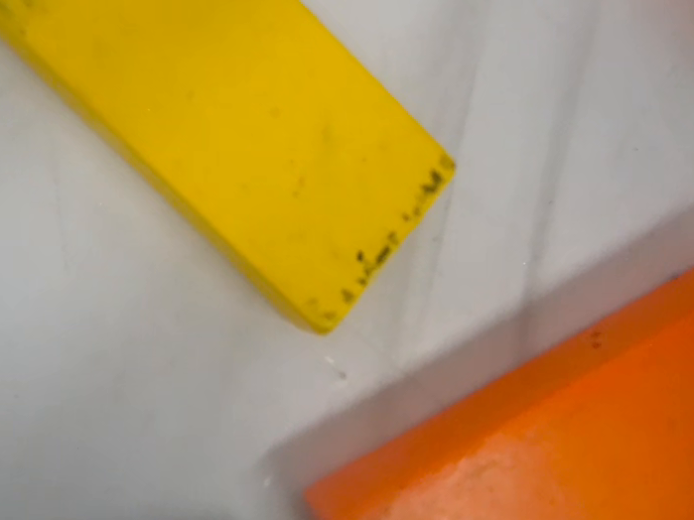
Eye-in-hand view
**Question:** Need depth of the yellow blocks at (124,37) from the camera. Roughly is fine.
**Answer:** About 3 in from the camera.

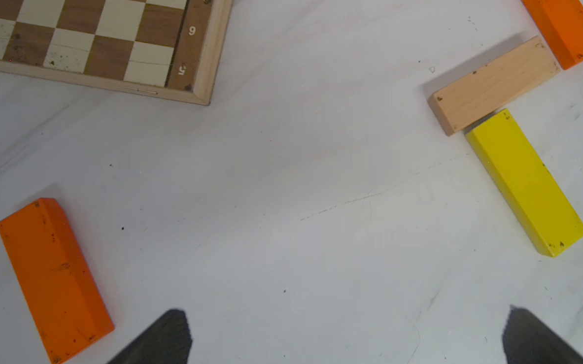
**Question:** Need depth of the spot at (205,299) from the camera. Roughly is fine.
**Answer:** About 9 in from the camera.

